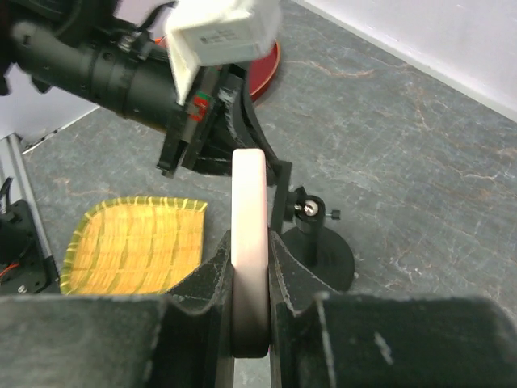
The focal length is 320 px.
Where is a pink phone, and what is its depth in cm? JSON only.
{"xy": [249, 210], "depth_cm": 11.1}
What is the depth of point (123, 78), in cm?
20.5
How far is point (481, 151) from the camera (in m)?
0.463
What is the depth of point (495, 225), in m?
0.406
